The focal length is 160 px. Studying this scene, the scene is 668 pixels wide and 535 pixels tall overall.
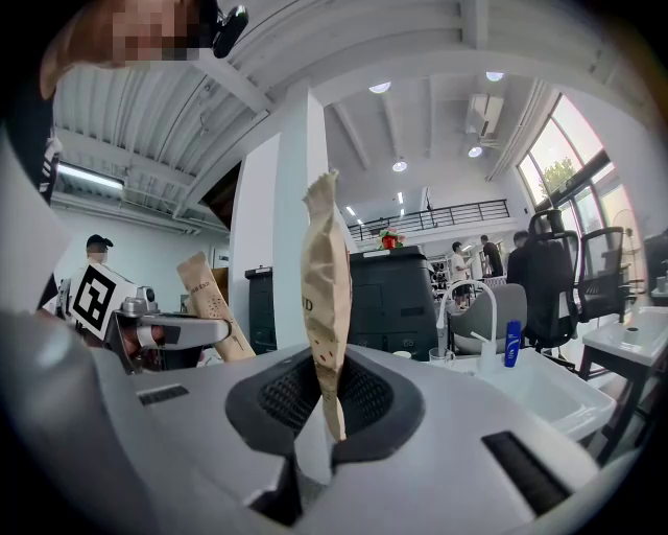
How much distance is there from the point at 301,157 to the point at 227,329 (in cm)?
83.5

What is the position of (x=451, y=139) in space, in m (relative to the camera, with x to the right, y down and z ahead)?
(3.975, -4.188, 3.663)

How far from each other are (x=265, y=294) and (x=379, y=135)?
5.631 metres

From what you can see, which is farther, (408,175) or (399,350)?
(408,175)

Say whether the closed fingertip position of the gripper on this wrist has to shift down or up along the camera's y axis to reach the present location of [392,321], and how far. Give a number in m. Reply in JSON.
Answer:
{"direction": "down", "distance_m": 0.231}

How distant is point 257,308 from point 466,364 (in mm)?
1282

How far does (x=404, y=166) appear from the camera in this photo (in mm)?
4715

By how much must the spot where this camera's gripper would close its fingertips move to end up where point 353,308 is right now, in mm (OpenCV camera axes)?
(119, 184, 717)

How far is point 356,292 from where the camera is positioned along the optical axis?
0.829m

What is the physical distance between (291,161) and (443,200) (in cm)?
641.2

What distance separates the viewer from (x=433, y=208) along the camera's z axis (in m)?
5.229

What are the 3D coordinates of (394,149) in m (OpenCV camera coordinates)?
(2.137, -3.989, 4.554)

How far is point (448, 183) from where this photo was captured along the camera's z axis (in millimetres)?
4716

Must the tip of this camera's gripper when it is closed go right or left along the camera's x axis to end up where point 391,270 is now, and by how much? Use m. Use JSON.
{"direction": "right", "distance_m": 0.311}

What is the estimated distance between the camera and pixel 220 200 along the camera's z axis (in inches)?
87.49

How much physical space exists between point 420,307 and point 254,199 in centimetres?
173.6

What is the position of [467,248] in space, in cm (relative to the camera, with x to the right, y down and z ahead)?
(517.3, -63.9, 495.5)

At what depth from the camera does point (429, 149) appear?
13.999ft

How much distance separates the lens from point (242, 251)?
134.2 cm

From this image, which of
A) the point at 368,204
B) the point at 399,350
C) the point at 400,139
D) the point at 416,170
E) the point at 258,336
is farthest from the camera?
the point at 368,204

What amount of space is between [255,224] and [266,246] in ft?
0.829

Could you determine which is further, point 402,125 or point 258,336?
point 402,125

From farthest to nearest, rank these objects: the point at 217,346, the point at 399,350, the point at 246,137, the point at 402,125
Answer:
1. the point at 402,125
2. the point at 246,137
3. the point at 399,350
4. the point at 217,346

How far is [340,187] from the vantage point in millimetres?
6237

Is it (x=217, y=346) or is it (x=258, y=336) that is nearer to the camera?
(x=217, y=346)

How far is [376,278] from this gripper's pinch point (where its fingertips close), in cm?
73.1

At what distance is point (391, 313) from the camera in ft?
2.441
